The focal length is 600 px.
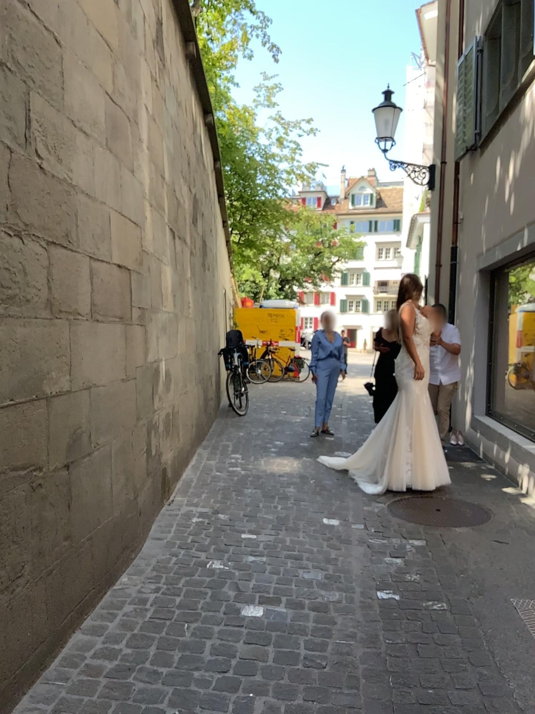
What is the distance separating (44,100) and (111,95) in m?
0.89

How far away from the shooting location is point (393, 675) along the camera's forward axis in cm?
231

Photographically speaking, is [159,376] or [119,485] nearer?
[119,485]

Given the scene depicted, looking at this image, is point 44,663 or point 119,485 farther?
point 119,485

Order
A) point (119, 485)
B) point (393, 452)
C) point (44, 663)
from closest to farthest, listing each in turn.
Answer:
point (44, 663), point (119, 485), point (393, 452)

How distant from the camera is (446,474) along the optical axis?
16.0 feet

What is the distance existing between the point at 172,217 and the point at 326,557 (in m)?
2.82

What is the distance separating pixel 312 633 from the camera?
2586 millimetres

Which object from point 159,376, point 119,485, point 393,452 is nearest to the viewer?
point 119,485

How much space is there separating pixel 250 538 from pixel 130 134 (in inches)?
98.2

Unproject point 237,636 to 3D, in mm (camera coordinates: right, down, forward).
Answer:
(-134, 1182, 2521)

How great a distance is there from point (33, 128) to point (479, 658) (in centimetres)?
269

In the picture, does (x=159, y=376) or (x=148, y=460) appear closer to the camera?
(x=148, y=460)

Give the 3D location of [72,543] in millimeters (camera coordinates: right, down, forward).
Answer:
(-821, 790, 2506)

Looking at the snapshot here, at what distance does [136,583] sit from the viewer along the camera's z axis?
2.96m

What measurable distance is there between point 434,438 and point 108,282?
3.08 m

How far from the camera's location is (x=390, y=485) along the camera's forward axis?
4.86m

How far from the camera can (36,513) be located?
7.24 ft

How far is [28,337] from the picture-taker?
216 cm

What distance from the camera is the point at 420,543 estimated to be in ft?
12.0

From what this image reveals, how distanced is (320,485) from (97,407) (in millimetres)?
2606

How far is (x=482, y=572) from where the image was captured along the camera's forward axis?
3.24 metres

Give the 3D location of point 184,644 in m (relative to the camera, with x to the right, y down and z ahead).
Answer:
(-0.35, 1.18, 2.44)
